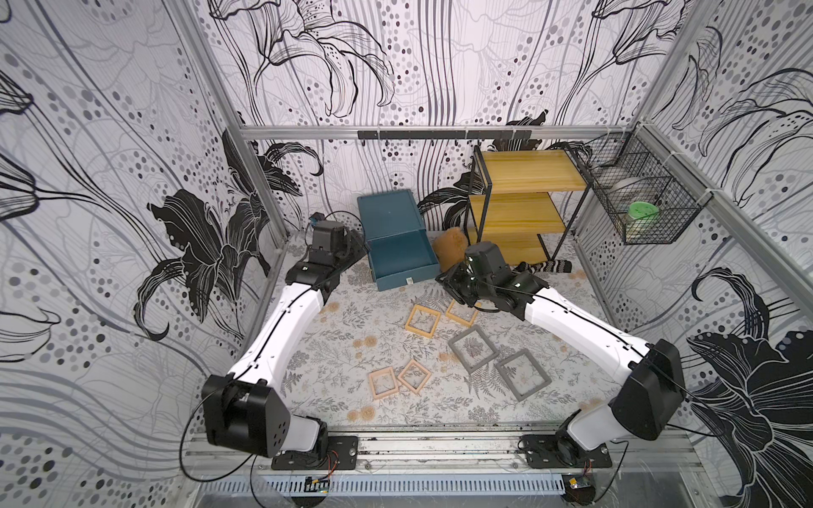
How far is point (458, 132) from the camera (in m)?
0.922
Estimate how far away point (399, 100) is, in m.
0.884
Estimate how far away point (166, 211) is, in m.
0.692
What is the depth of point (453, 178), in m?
1.098
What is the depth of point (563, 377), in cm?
87.0
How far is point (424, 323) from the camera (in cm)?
98.4
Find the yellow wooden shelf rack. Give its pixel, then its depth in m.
(559, 172), 0.992 m
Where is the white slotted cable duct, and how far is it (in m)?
(264, 484), 0.718 m
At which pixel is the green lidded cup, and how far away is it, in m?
(642, 217), 0.732 m
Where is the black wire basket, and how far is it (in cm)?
(651, 196), 90.6 cm
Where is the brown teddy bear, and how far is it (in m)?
(454, 238), 1.037 m
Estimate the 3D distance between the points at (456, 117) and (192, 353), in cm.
96.3
